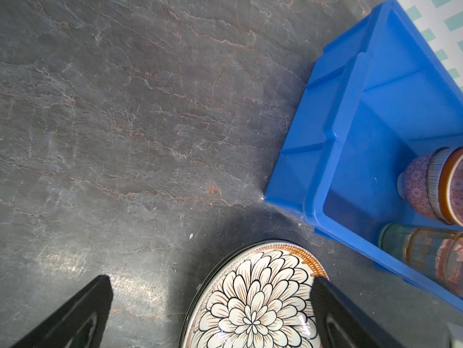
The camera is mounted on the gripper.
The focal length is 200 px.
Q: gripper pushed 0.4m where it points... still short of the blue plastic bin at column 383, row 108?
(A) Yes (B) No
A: B
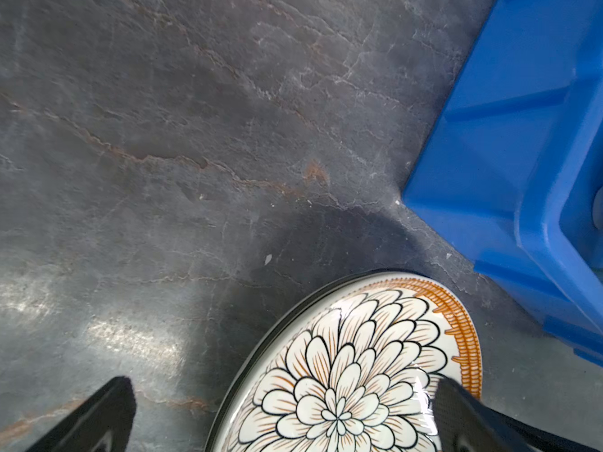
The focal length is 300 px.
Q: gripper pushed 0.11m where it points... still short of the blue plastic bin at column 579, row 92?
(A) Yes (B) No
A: B
